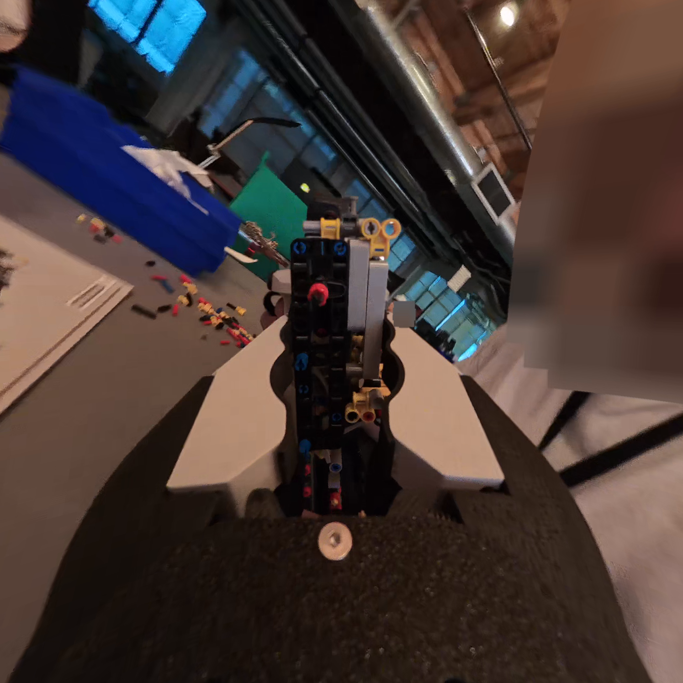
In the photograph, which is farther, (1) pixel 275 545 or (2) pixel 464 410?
(2) pixel 464 410

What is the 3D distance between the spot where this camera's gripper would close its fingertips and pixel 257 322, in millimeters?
415

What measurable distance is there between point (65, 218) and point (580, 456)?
23.98 inches

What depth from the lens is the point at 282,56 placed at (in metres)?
4.895

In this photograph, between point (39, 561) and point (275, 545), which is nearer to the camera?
point (275, 545)

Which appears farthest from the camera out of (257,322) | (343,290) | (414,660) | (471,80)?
(471,80)

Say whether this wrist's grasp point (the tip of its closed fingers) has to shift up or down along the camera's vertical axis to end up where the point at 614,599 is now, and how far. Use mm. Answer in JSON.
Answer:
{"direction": "down", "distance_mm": 57}

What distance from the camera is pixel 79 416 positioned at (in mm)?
191

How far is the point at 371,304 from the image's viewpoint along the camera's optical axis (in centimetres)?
12.4

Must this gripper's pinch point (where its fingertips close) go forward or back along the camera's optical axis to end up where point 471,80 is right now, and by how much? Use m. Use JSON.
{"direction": "forward", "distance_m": 3.278}

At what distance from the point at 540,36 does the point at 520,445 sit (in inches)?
157.56

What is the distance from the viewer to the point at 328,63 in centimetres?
439.7

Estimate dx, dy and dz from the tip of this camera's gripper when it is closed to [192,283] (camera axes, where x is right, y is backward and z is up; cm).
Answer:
(-24.2, -31.4, 8.0)

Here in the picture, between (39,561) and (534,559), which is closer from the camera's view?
(534,559)

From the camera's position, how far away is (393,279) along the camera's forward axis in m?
1.365

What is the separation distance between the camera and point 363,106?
15.641 ft

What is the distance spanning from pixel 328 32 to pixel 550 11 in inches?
120.18

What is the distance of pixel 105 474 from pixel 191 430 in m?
0.158

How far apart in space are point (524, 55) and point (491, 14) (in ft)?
1.557

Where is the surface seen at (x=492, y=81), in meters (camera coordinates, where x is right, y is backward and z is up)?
(1.690, -3.207, 2.908)

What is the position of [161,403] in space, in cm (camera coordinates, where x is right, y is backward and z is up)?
(-15.3, -24.4, -5.3)

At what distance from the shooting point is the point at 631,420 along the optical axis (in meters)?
0.227

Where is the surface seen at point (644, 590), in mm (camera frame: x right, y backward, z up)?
(201, -190, -165)

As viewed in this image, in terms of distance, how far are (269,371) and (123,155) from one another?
1.551 ft

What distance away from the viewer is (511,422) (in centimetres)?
7.7

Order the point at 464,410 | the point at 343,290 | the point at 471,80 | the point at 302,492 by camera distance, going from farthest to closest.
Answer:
the point at 471,80, the point at 302,492, the point at 343,290, the point at 464,410

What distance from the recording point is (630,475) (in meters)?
0.220
